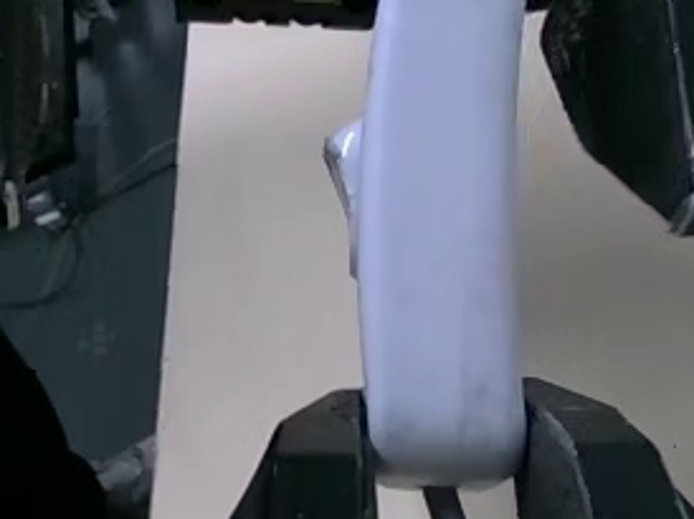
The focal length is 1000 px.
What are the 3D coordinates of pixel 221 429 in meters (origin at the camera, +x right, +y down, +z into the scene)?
(-0.035, 0.047, 0.273)

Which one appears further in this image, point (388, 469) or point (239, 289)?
point (239, 289)

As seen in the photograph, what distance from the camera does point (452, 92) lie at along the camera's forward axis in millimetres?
99

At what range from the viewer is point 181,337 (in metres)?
0.305

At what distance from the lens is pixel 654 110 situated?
0.407ft

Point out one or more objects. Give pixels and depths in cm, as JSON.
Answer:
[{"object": "switch", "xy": [449, 203], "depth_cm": 9.4}]

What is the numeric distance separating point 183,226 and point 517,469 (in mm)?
266

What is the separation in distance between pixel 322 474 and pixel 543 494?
0.79 inches

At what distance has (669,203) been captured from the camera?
119 millimetres

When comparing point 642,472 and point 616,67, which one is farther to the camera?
point 616,67

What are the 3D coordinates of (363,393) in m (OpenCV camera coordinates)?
(0.001, 0.012, 0.089)

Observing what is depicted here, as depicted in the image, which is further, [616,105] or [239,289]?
[239,289]

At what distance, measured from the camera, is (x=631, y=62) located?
0.430ft

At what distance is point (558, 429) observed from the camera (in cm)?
8.1

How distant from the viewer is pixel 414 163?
95 millimetres

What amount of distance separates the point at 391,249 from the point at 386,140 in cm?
1.1

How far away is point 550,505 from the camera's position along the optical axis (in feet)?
0.259

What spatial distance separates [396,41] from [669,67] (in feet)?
0.128
